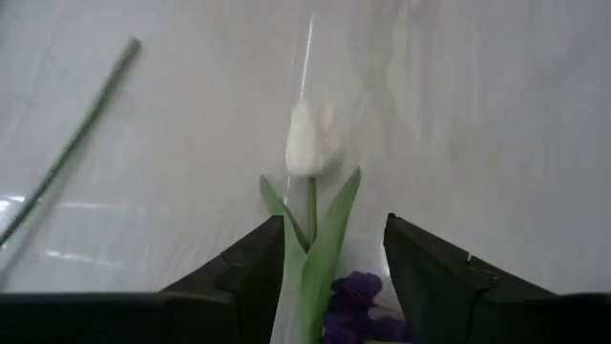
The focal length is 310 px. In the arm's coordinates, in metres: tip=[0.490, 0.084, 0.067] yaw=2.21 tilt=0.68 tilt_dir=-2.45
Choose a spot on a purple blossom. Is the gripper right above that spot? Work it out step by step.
Purple blossom: pixel (353, 290)
Going straight down, the gripper lands at: (333, 248)
Gap right in the picture: about 0.010 m
Gap up in the picture: about -0.023 m
Picture right, in the arm's axes = (cos(yaw), sin(yaw)) = (cos(2.21), sin(2.21)) = (-0.597, 0.803)
Picture up, in the arm's axes = (-sin(yaw), cos(yaw)) = (-0.803, -0.597)
Move = gap right * picture right + gap up * picture up = 0.010 * (-0.597, 0.803) + (-0.023) * (-0.803, -0.597) = (0.012, 0.022) m
New position = tip + move = (0.490, 0.084) + (0.012, 0.022) = (0.502, 0.106) m
Length of the move = sqrt(0.012^2 + 0.022^2) = 0.025 m
Lined up (within 0.02 m)? 0.025 >= 0.02, so no
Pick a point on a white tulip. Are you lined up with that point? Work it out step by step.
White tulip: pixel (307, 139)
Going straight down, the gripper lands at: (333, 248)
Gap right in the picture: about -0.013 m
Gap up in the picture: about 0.065 m
Picture right, in the arm's axes = (cos(yaw), sin(yaw)) = (cos(2.21), sin(2.21)) = (-0.597, 0.803)
Picture up, in the arm's axes = (-sin(yaw), cos(yaw)) = (-0.803, -0.597)
Move = gap right * picture right + gap up * picture up = -0.013 * (-0.597, 0.803) + 0.065 * (-0.803, -0.597) = (-0.044, -0.049) m
New position = tip + move = (0.490, 0.084) + (-0.044, -0.049) = (0.446, 0.035) m
Length of the move = sqrt((-0.044)^2 + (-0.049)^2) = 0.066 m
Lined up (within 0.02 m)? 0.066 >= 0.02, so no
